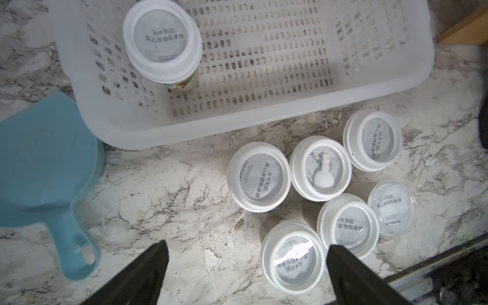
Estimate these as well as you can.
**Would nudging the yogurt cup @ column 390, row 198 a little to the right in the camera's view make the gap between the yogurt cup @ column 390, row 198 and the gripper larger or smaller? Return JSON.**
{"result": "larger"}

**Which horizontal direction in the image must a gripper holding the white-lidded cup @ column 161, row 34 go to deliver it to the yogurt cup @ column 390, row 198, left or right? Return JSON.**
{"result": "right"}

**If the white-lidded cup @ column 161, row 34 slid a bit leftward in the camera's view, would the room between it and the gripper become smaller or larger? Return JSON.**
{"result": "larger"}

